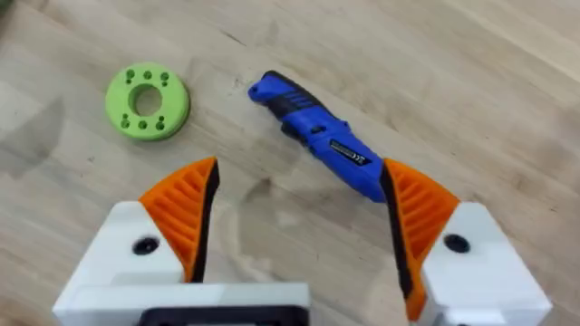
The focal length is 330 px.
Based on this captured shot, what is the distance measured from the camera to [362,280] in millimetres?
399

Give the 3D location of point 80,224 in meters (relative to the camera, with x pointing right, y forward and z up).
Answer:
(-0.247, 0.382, -0.076)

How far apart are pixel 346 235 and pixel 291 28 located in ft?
0.835

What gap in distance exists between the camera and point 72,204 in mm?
381

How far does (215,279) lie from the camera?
1.280ft

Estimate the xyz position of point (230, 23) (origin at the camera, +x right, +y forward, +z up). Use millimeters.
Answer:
(-74, 385, 156)

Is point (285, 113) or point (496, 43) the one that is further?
point (496, 43)

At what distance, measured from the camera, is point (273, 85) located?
0.339 meters

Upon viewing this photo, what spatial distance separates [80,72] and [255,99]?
208 millimetres

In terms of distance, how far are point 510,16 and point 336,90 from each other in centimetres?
23.2

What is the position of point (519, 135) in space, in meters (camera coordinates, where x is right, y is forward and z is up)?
(0.276, 0.405, 0.028)

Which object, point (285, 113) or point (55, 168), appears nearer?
point (285, 113)

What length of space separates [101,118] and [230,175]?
0.161m

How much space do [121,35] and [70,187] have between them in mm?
185

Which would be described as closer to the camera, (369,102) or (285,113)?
(285,113)

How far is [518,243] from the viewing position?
40.8cm

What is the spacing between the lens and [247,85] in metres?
0.387

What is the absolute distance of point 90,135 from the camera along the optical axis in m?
0.380

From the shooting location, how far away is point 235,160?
1.275 feet

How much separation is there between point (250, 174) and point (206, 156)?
0.183 feet

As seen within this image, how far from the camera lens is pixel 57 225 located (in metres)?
0.381
